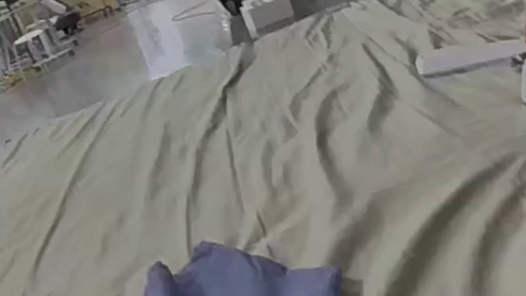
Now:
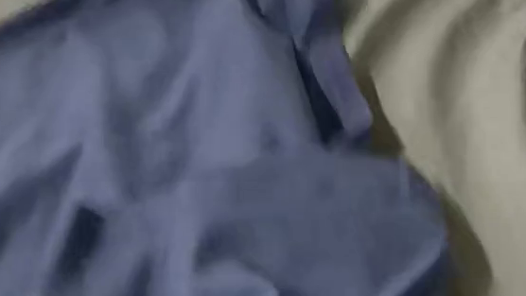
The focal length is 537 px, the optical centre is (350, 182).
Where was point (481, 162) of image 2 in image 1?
out of view
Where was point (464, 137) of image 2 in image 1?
out of view
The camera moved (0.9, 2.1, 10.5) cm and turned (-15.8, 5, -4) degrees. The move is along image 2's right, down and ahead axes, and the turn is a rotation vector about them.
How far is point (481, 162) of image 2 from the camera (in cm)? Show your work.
In image 1: out of view, so can't triangulate
Estimated depth ≈ 23.1 cm
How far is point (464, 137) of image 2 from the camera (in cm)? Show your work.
In image 1: out of view, so can't triangulate
Estimated depth ≈ 24.3 cm
